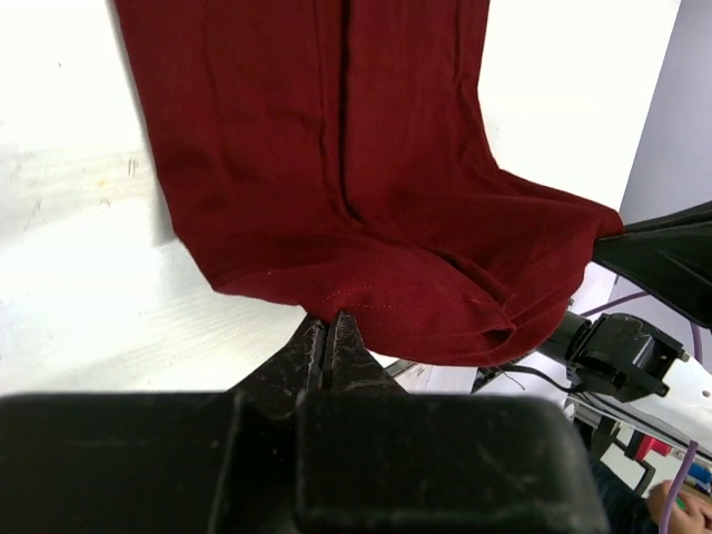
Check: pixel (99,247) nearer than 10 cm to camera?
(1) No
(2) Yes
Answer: (1) No
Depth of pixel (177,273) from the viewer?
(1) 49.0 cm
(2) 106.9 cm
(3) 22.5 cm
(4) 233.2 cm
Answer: (3) 22.5 cm
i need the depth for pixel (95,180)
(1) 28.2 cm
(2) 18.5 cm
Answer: (2) 18.5 cm
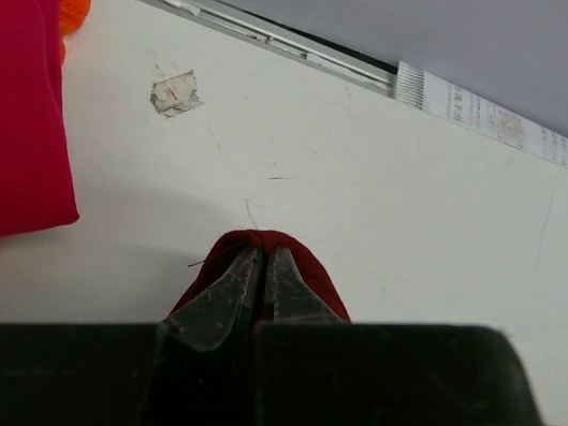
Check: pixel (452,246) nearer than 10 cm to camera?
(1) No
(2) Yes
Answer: (1) No
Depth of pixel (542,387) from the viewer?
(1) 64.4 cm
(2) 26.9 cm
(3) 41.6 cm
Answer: (2) 26.9 cm
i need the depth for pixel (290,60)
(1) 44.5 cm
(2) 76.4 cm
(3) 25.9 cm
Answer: (3) 25.9 cm
